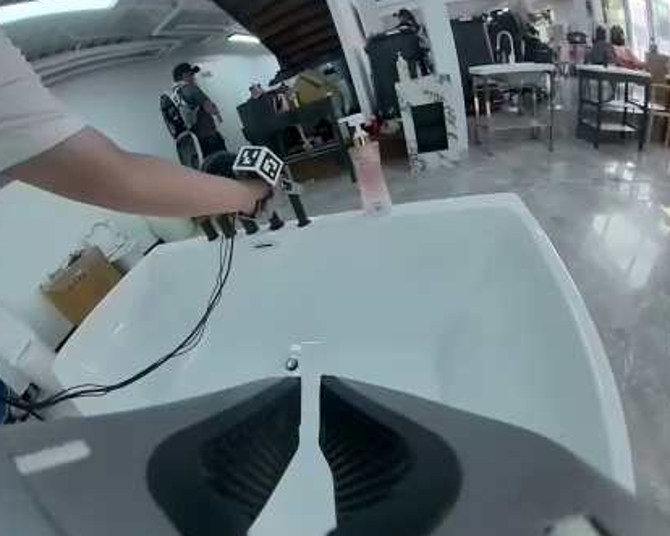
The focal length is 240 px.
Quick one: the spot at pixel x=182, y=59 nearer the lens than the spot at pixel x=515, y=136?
no
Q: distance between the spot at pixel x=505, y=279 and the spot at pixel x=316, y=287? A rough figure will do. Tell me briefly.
0.4 m or so.
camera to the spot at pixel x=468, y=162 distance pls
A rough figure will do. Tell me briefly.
Looks like 2.0 m.
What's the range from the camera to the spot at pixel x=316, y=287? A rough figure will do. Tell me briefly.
Looks like 0.5 m.
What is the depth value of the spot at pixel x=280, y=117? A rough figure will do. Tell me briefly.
Around 2.1 m.
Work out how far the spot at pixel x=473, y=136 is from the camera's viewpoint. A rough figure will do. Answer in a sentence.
The depth is 2.3 m.
